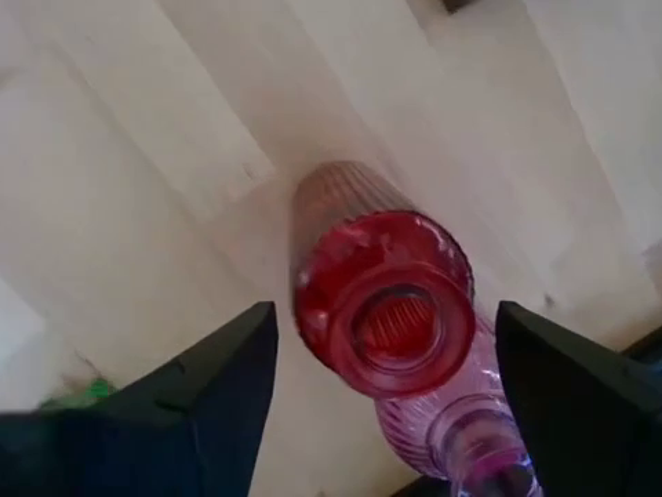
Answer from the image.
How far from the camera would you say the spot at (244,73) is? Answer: 20.9 cm.
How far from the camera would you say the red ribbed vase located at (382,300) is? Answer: 10.9 cm.
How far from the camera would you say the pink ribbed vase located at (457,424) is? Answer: 14.2 cm.
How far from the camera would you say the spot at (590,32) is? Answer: 21.0 cm.
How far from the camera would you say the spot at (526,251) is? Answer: 24.0 cm.
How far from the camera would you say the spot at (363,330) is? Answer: 10.9 cm.
